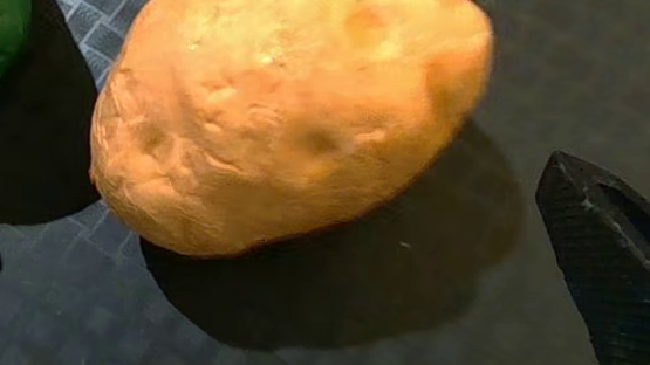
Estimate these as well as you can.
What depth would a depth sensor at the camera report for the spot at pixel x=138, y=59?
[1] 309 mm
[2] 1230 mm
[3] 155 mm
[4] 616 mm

[3] 155 mm

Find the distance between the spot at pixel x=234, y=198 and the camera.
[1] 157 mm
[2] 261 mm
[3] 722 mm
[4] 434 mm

[1] 157 mm

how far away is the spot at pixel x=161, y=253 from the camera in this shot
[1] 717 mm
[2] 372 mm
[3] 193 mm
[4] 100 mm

[3] 193 mm

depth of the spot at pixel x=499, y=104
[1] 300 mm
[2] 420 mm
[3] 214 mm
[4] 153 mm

[3] 214 mm

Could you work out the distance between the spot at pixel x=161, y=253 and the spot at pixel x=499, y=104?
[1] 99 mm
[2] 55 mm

[1] 99 mm

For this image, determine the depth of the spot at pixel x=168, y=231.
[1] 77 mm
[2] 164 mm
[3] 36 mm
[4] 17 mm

[2] 164 mm

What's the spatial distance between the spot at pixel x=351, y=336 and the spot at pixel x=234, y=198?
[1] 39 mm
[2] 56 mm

[2] 56 mm

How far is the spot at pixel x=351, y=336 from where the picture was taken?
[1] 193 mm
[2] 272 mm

[1] 193 mm

